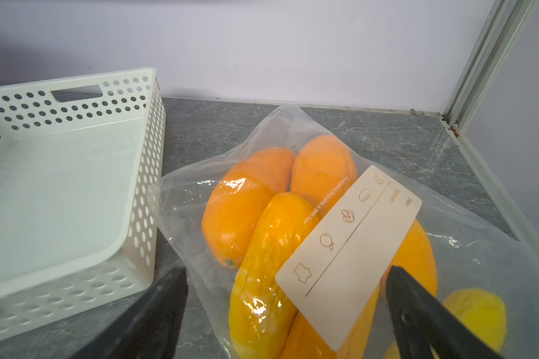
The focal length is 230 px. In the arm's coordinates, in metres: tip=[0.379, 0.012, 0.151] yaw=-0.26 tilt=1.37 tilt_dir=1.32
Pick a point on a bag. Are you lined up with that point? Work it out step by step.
Bag: at (226, 215)
Where the gripper would land, going straight down: (287, 355)
Offset right in the image ≈ -0.054 m
Offset up in the image ≈ 0.087 m
Image right, in the arm's axes = (cos(yaw), sin(yaw)) = (cos(-0.26), sin(-0.26)) = (0.966, -0.257)
Image up, in the arm's axes = (-sin(yaw), cos(yaw)) = (0.257, 0.966)
Move = offset right × image right + offset up × image up = -0.054 × (0.966, -0.257) + 0.087 × (0.257, 0.966) = (-0.030, 0.098) m
Goal = tip + move = (0.379, 0.012) + (-0.030, 0.098) = (0.349, 0.110) m
Length of the move = √((-0.030)² + 0.098²) = 0.102 m
Lined up (within 0.02 m)? 0.102 ≥ 0.02, so no
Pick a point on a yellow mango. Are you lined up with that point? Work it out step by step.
Yellow mango: at (263, 310)
Where the gripper would land, going straight down: (287, 355)
Offset right in the image ≈ -0.017 m
Offset up in the image ≈ 0.019 m
Image right, in the arm's axes = (cos(yaw), sin(yaw)) = (cos(-0.26), sin(-0.26)) = (0.966, -0.257)
Image up, in the arm's axes = (-sin(yaw), cos(yaw)) = (0.257, 0.966)
Move = offset right × image right + offset up × image up = -0.017 × (0.966, -0.257) + 0.019 × (0.257, 0.966) = (-0.012, 0.023) m
Goal = tip + move = (0.379, 0.012) + (-0.012, 0.023) = (0.367, 0.035) m
Length of the move = √((-0.012)² + 0.023²) = 0.026 m
Lined up (within 0.02 m)? 0.026 ≥ 0.02, so no
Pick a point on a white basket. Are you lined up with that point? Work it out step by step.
White basket: at (55, 167)
Where the gripper would land, going straight down: (287, 355)
Offset right in the image ≈ -0.345 m
Offset up in the image ≈ 0.212 m
Image right, in the arm's axes = (cos(yaw), sin(yaw)) = (cos(-0.26), sin(-0.26)) = (0.966, -0.257)
Image up, in the arm's axes = (-sin(yaw), cos(yaw)) = (0.257, 0.966)
Move = offset right × image right + offset up × image up = -0.345 × (0.966, -0.257) + 0.212 × (0.257, 0.966) = (-0.279, 0.293) m
Goal = tip + move = (0.379, 0.012) + (-0.279, 0.293) = (0.100, 0.305) m
Length of the move = √((-0.279)² + 0.293²) = 0.405 m
Lined up (within 0.02 m)? 0.405 ≥ 0.02, so no
